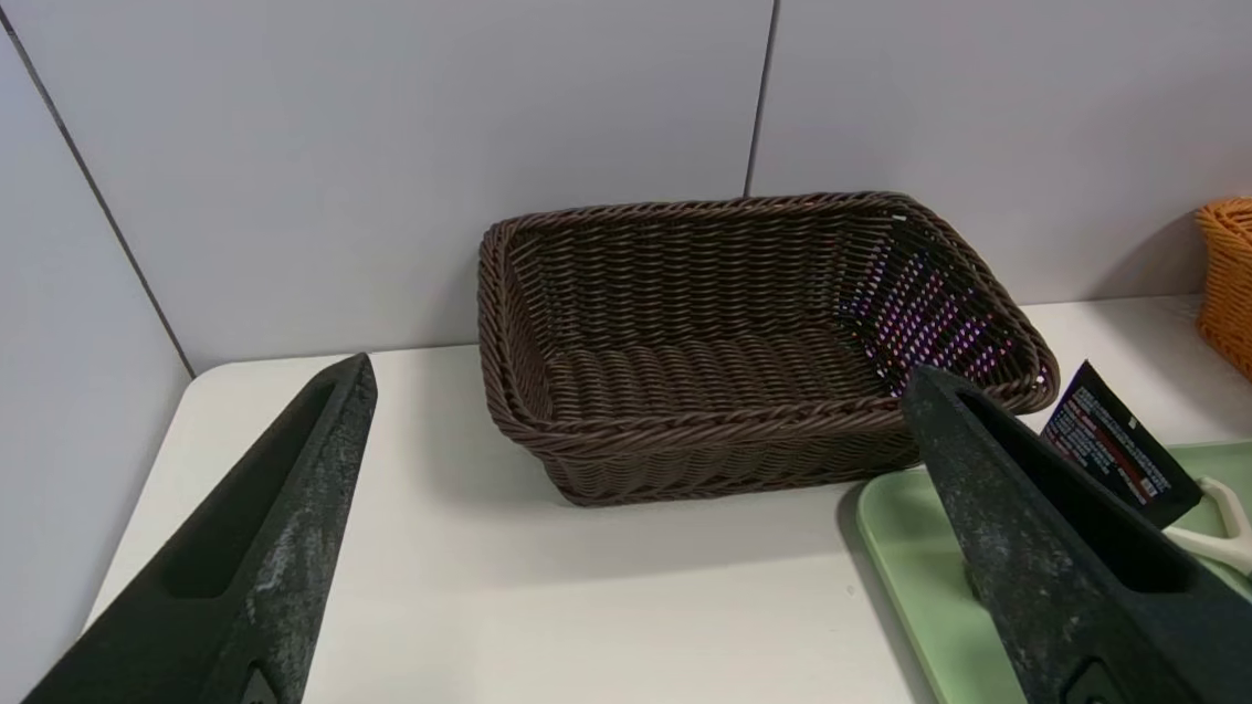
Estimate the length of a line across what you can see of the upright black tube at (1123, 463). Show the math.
True span ≈ 7.0 cm
Opposite edges: (1063, 396), (1174, 521)
Span in pixels = √((1174 − 1063)² + (521 − 396)²) = 167 px
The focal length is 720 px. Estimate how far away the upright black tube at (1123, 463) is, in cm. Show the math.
Distance = focal length × true span / span in pixels = 720 × 7.0 / 167 = 30.2 cm
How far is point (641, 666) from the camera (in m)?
0.354
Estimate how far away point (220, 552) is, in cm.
7.8
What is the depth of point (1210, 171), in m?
0.494
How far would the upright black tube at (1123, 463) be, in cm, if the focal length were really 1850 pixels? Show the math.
Distance = focal length × true span / span in pixels = 1850 × 7.0 / 167 = 77.5 cm
